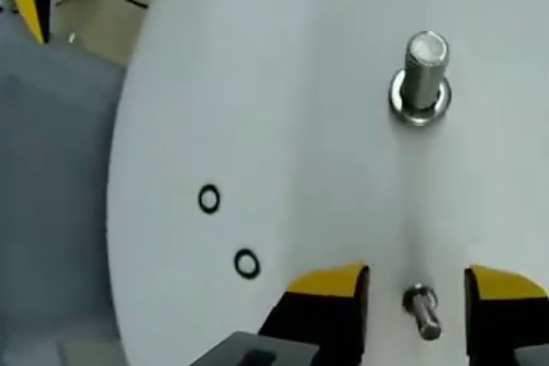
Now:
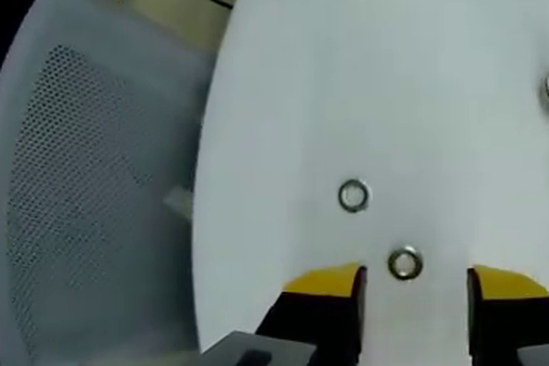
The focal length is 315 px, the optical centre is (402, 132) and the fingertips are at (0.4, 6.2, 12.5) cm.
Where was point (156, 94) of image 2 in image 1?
[79, 105]
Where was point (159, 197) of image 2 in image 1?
[87, 201]
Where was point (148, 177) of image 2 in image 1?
[76, 182]
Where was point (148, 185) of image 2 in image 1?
[76, 188]
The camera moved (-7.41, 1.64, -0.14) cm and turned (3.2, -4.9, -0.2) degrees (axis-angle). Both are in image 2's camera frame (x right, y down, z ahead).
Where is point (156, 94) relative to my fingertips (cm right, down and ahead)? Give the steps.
Match in image 1: (79, 105)
Lens distortion: large, but it has little effect on this depth
Without the rotation = (79, 105) rotated by (-3.2, 4.9, 0.2) degrees = (131, 123)
Parallax in y = 123 - 94 = 29 px
Pixels from centre = 123 - 132 = -9 px
Depth = (focal length · move down - pixels from centre · move ahead) / parallax = (315 · 1.64 - (-9) · (-0.14)) / 29 = (516.6 - 1.26) / 29 = 515.34 / 29 = 17.8 cm
Right of the camera ≈ -18.2 cm
Down from the camera ≈ -2.9 cm
Offset = (right, down, depth) - fingertips = (-18.2, -2.9, 17.8) - (0.4, 6.2, 12.5) = (-18.6, -9.1, 5.3) cm
Is that point where the fingertips would close? no
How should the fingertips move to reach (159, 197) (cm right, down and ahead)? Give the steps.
Match in image 1: (87, 201)
Lens distortion: too large to triangulate
Estimated depth ≈ 17.2 cm
Right of the camera ≈ -17.4 cm
Down from the camera ≈ 4.6 cm
Offset = (right, down, depth) - fingertips = (-17.4, 4.6, 17.2) - (0.4, 6.2, 12.5) = (-17.8, -1.6, 4.7) cm
Is that point where the fingertips would close? no
